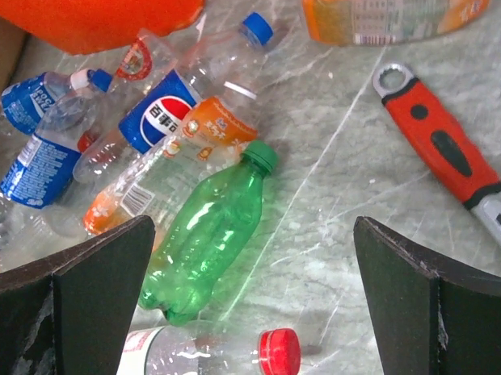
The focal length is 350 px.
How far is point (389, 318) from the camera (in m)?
0.108
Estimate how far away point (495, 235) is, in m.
0.233
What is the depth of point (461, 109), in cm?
27.1
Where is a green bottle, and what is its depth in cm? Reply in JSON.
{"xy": [216, 219], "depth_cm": 26.9}
